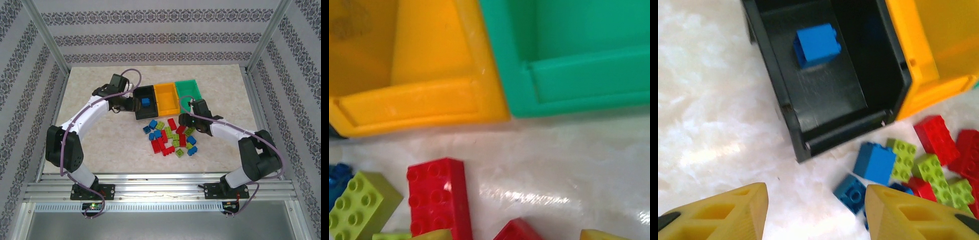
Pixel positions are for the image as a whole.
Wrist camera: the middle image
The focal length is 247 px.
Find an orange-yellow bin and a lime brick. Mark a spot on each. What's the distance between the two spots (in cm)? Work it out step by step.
Orange-yellow bin: at (414, 102), depth ≈ 14.1 cm
Lime brick: at (358, 209), depth ≈ 16.8 cm
Offset in the image plane ≈ 8.4 cm
Depth offset = 16.8 - 14.1 = 2.7 cm
Distance = √(offset in the image plane² + depth offset²) = √(8.4² + 2.7²) = 8.8 cm
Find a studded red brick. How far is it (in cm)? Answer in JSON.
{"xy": [439, 203], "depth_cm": 14.9}
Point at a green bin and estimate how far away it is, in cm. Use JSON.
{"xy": [614, 84], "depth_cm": 11.3}
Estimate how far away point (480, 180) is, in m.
0.164
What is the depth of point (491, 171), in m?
0.163
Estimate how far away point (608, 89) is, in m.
0.114
